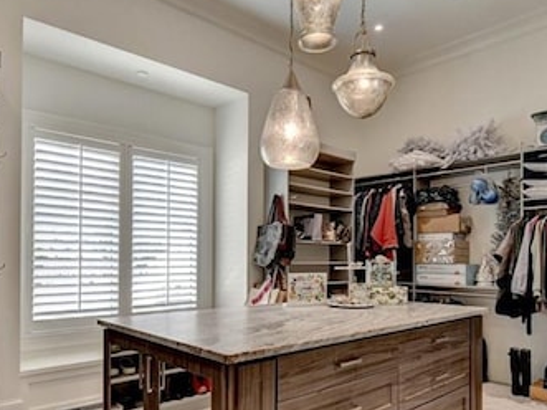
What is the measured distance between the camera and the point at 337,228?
5276 mm

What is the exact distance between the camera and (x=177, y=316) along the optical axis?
222 centimetres

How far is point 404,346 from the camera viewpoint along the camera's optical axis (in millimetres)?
2127

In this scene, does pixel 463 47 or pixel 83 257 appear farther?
pixel 463 47

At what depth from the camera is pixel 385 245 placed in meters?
4.88

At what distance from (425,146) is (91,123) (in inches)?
134

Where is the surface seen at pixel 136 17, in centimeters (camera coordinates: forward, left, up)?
(391, 115, 153)

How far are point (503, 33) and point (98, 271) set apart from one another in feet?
15.1

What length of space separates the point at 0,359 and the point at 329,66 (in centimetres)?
449

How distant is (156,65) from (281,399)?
331cm

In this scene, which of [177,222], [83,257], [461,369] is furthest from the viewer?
[177,222]

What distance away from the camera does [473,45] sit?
5.10 meters

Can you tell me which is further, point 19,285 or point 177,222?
point 177,222

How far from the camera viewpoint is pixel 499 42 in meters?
4.94

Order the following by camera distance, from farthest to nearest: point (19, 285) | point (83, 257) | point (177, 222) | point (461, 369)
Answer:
point (177, 222) > point (83, 257) > point (19, 285) > point (461, 369)

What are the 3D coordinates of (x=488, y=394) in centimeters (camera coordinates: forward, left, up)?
(418, -199, -177)

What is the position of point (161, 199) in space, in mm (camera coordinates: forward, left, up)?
(4499, 1124, 42)

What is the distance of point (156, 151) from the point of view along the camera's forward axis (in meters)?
4.49

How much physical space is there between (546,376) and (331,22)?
3704 mm

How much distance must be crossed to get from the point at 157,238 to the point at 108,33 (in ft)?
6.02

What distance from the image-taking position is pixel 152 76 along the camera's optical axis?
4282 mm

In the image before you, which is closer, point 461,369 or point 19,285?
point 461,369

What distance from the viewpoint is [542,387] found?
13.1 feet
